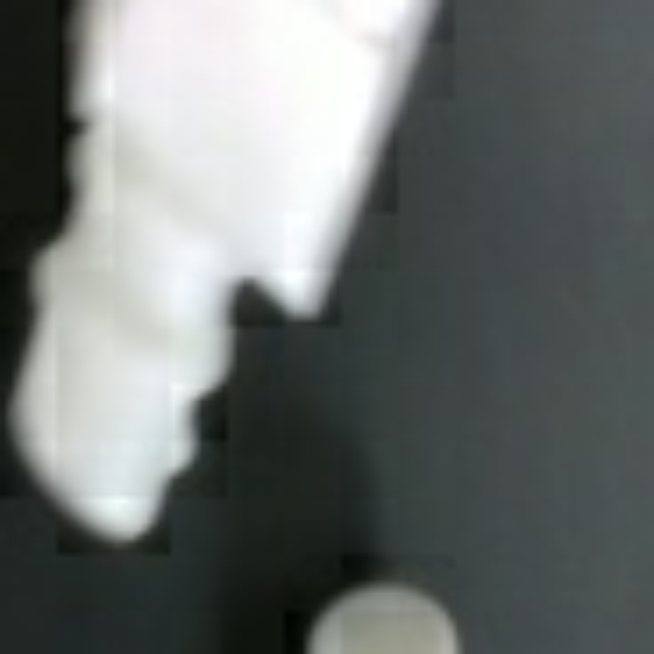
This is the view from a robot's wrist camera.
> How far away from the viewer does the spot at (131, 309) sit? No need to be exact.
132 millimeters
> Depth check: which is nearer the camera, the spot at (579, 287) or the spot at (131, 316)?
the spot at (131, 316)
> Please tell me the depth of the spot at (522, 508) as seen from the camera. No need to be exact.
175 millimeters
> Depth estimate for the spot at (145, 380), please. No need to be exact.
134 millimeters
